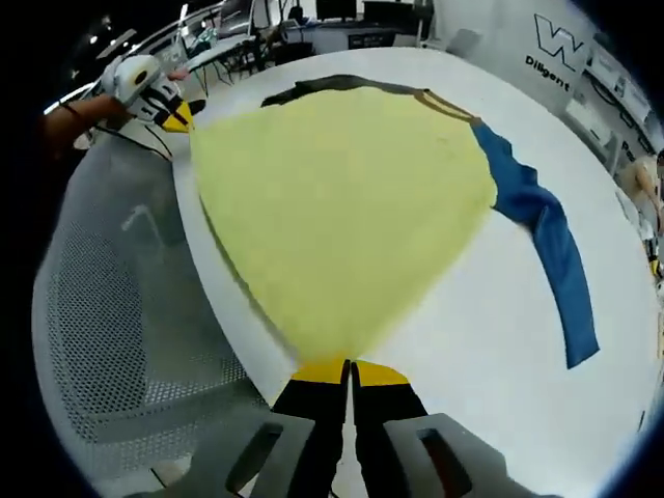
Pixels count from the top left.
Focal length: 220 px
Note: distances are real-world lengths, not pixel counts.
distance from the point at (410, 132) to the point at (302, 249) is roughly 8 inches
In this image, the depth of the point at (386, 294) is roughly 6 inches.
The distance between the lens and the point at (250, 86) is 15 inches.
The direct distance between the point at (250, 86) and the point at (475, 168) works out to 21 inches.
Of the point at (302, 249) and the point at (264, 367), the camera is farther from the point at (302, 249).
The estimated distance from the point at (264, 367) to the point at (440, 407) is 6 inches.
